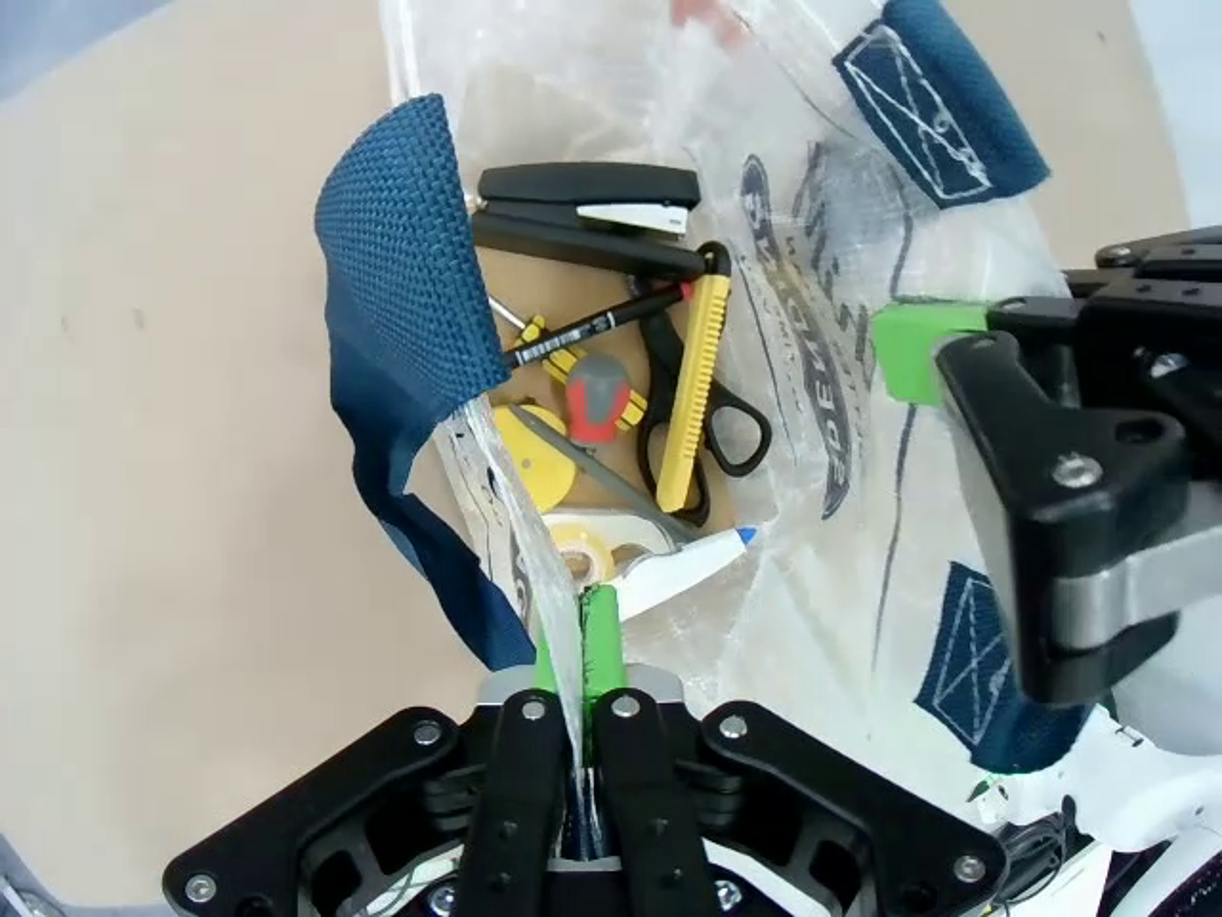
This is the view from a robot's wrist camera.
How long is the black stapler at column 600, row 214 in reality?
113 millimetres
